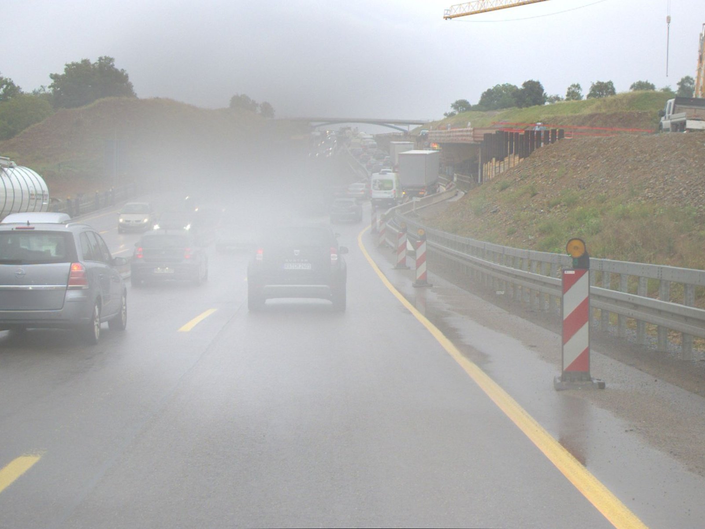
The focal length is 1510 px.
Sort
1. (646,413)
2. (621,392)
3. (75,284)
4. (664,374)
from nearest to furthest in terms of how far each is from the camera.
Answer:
1. (646,413)
2. (621,392)
3. (664,374)
4. (75,284)

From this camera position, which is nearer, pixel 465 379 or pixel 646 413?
pixel 646 413

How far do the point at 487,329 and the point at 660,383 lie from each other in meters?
1.79

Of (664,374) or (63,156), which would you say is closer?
(664,374)

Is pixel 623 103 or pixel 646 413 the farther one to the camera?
pixel 623 103

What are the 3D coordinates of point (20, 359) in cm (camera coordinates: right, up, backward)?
(-411, -116, -1872)

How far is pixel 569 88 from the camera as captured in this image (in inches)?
587

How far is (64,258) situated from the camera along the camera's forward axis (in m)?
18.8

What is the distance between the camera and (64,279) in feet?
61.8

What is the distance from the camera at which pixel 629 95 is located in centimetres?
1487

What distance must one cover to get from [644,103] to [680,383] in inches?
111

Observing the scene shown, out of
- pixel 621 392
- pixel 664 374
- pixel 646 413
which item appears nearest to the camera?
pixel 646 413

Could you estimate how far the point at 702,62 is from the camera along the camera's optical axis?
1465 cm

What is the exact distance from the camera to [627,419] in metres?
12.6

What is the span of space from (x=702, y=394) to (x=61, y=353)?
8149 mm

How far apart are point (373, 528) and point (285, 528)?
46 cm

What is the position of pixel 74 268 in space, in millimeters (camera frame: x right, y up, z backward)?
(-3462, -52, -18852)

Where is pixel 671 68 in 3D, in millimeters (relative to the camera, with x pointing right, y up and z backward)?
(3119, 1901, -14747)

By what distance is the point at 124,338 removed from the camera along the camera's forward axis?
748 inches

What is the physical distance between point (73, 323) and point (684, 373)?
790 centimetres

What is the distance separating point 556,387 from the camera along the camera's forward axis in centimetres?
1501

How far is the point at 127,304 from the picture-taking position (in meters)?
21.7

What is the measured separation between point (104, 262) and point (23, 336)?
1.35m
